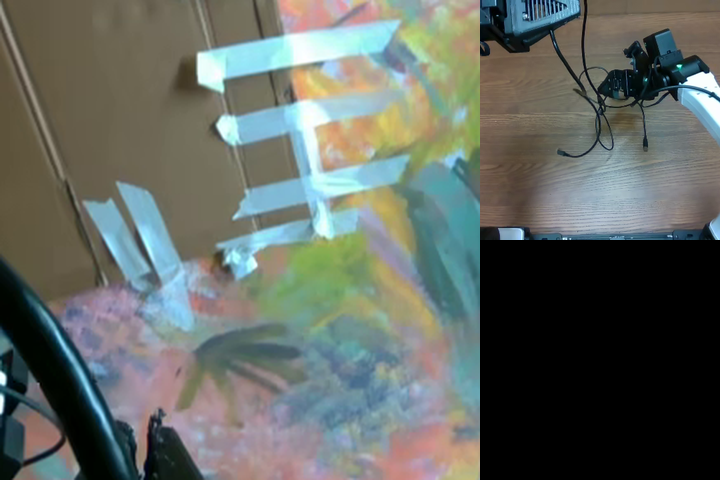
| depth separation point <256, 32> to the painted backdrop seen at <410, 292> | 9 inches |
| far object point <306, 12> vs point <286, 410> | Point <286, 410> |
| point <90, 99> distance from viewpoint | 35 inches |
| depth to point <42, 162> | 35 inches |
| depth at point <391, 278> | 44 inches |
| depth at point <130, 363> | 42 inches |
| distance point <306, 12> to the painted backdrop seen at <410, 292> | 23 inches |
